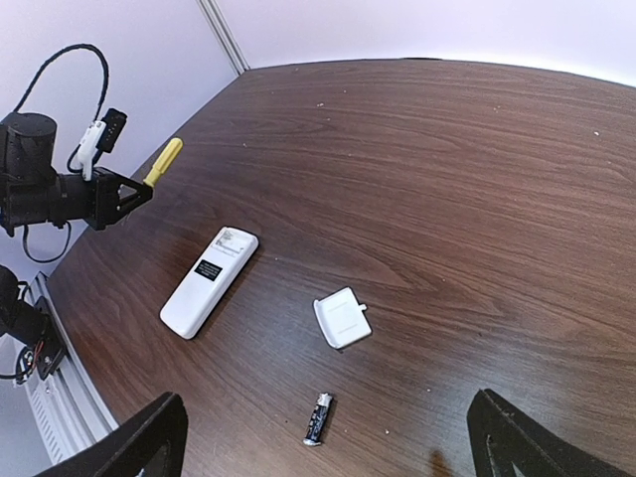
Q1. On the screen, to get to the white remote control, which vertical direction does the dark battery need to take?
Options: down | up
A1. up

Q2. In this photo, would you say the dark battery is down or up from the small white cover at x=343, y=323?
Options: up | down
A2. down

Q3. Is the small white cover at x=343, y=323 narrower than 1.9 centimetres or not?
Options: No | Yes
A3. No

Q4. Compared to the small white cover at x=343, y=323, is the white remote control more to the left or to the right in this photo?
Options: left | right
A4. left

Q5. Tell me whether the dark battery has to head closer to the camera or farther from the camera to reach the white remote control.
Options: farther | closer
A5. farther

